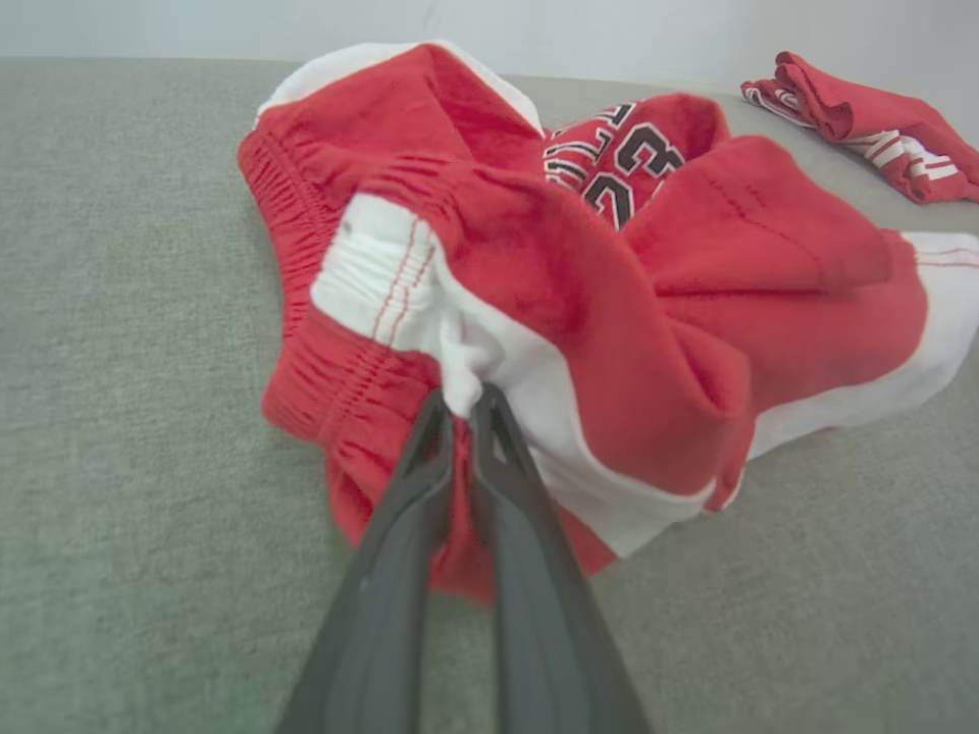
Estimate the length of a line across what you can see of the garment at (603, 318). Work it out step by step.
Real size ≈ 20.8 cm
Opposite edges: (282, 277), (958, 365)
Size in pixels = √((958 − 282)² + (365 − 277)²) = 682 px
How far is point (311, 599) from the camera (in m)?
0.119
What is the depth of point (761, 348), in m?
0.117
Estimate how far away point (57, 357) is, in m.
0.140
